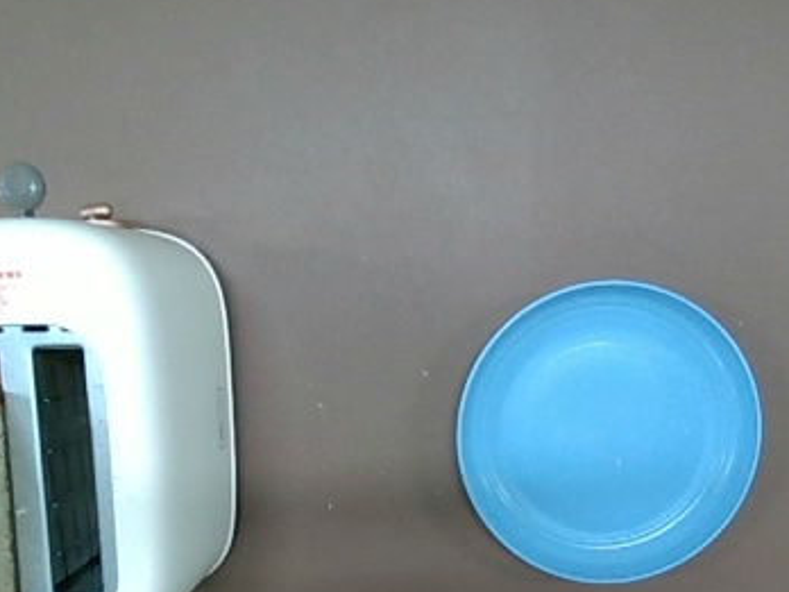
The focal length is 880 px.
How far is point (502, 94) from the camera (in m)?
0.559
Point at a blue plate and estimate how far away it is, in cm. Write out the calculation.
Location: (613, 407)
Opposite edges: (459, 432), (760, 432)
Size in the image = 760 - 459 = 301 px
True size: about 19.7 cm
Distance from the camera = focal length * true size / size in the image = 880 * 19.7 / 301 = 57.6 cm
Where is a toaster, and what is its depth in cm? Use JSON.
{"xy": [94, 316], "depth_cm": 41.6}
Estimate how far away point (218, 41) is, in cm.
55.1
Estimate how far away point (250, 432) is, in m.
0.589
